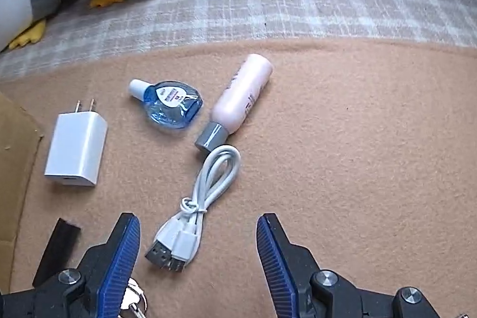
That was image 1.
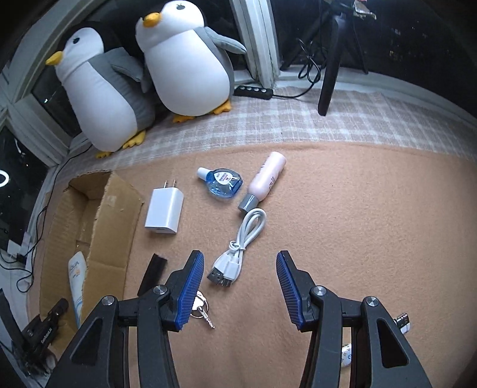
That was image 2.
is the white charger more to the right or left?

left

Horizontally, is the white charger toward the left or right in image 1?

left

